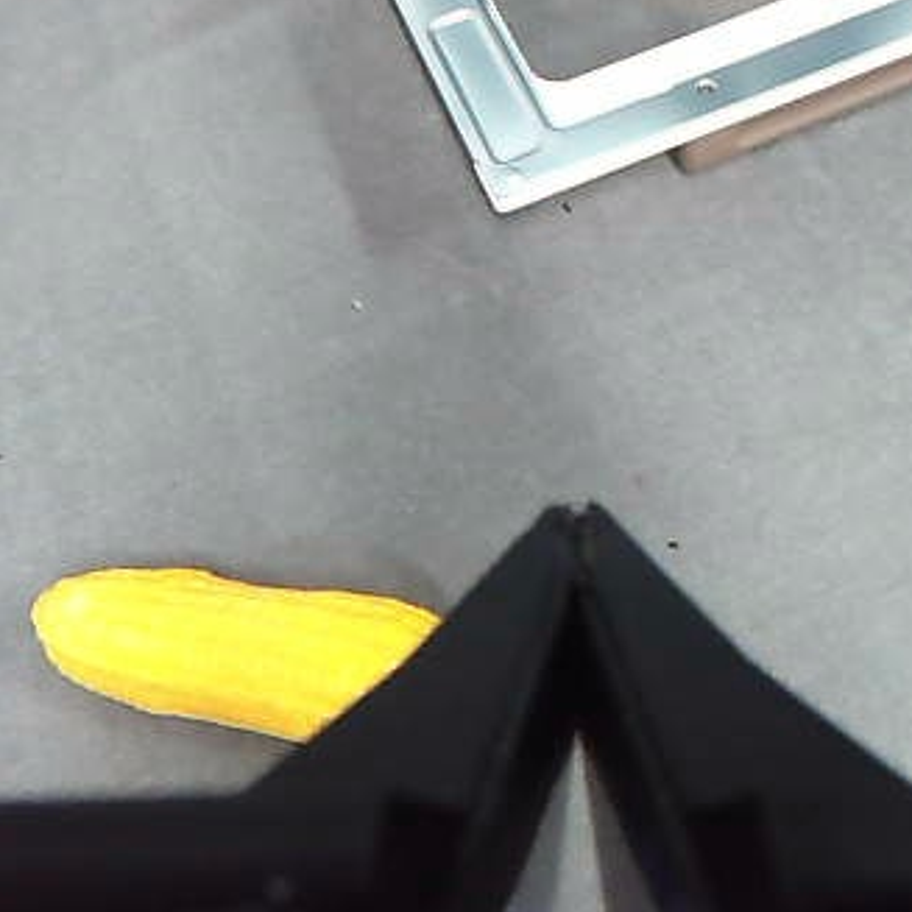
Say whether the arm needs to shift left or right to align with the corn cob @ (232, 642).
left
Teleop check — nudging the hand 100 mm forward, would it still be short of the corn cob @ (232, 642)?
Yes
